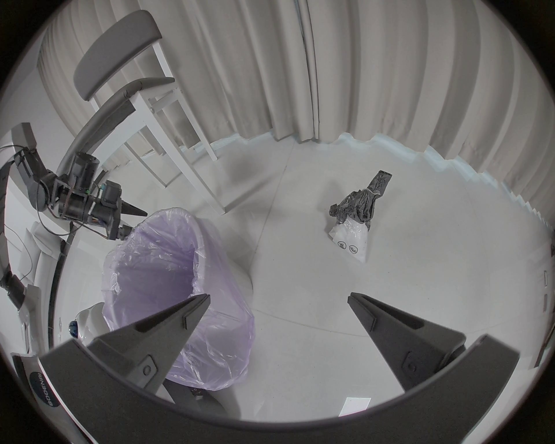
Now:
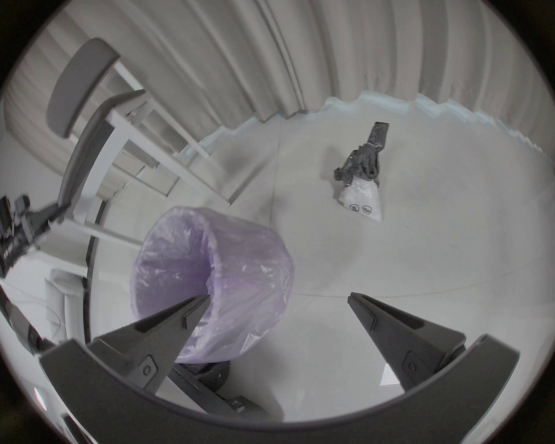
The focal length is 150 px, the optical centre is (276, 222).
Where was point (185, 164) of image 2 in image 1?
[191, 161]
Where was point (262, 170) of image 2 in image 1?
[264, 187]
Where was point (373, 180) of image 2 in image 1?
[364, 224]
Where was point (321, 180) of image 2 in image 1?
[317, 211]
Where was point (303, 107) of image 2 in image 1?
[317, 137]
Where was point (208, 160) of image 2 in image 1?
[214, 163]
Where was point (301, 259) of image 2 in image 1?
[281, 283]
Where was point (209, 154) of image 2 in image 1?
[217, 157]
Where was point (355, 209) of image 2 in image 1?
[343, 246]
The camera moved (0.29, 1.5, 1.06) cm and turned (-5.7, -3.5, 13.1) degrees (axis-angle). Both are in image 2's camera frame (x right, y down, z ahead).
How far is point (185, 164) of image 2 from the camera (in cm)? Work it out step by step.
In image 1: (191, 161)
Lens distortion: too large to triangulate
Depth by eye ~ 75.6 cm
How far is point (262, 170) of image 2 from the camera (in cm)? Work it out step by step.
In image 1: (264, 187)
Lens distortion: small
With the camera's turn undone = (264, 187) rotated by (5.7, 3.5, -13.1) degrees = (263, 174)
Disparity in y = 174 - 170 = 4 px, too small to triangulate
Depth by eye ~ 50.8 cm
